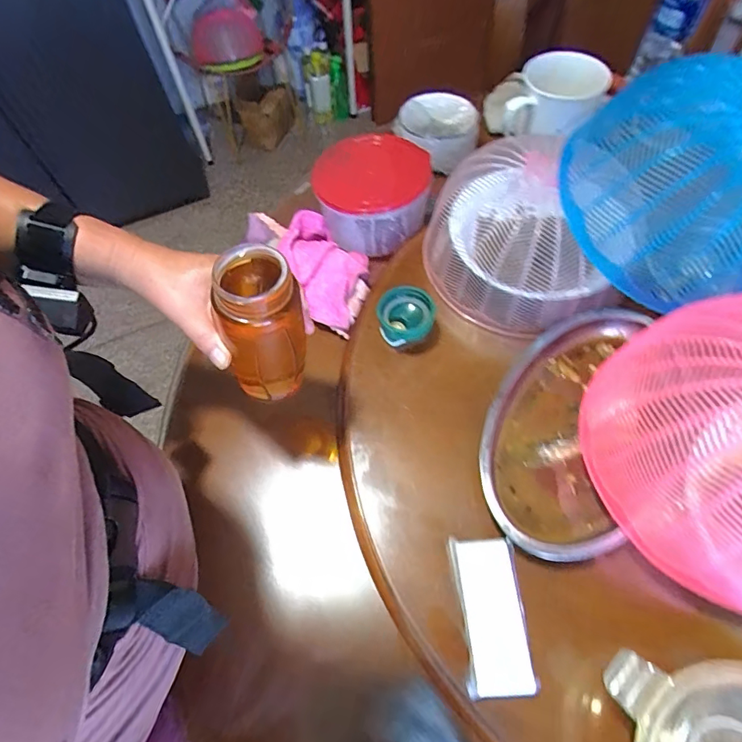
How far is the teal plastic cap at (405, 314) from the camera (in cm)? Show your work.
Endpoints: (405, 285), (405, 349)
Actual size ≈ 7.1 cm
Size in pixels = 349 - 285 = 64 px
Focal length ≈ 450 px
Depth = focal length · actual size / size in pixels = 450 · 7.1 / 64 = 49.9 cm
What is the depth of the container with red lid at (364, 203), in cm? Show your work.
Endpoints: (371, 133), (371, 258)
Actual size ≈ 16.8 cm
Size in pixels = 258 - 133 = 125 px
Depth = focal length · actual size / size in pixels = 450 · 16.8 / 125 = 60.5 cm
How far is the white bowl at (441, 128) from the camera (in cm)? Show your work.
Endpoints: (410, 97), (468, 155)
Actual size ≈ 12.5 cm
Size in pixels = √((468 - 410)² + (155 - 97)²) = 82 px
Depth = focal length · actual size / size in pixels = 450 · 12.5 / 82 = 68.6 cm
